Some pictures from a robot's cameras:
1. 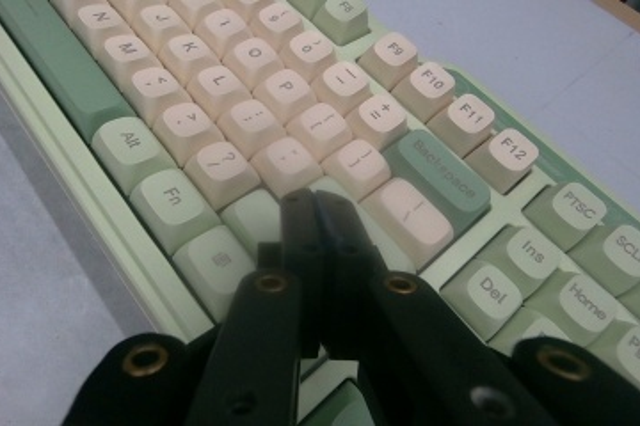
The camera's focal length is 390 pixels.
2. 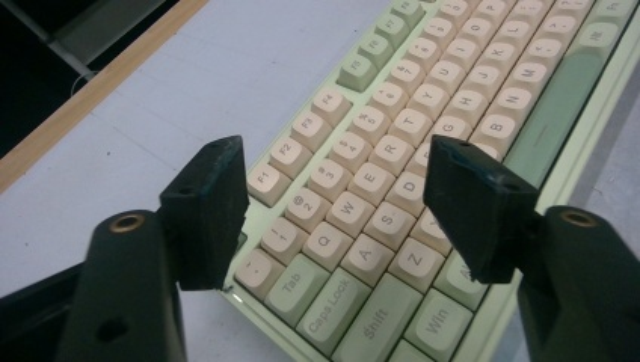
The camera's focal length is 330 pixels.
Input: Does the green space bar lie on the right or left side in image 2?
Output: Right.
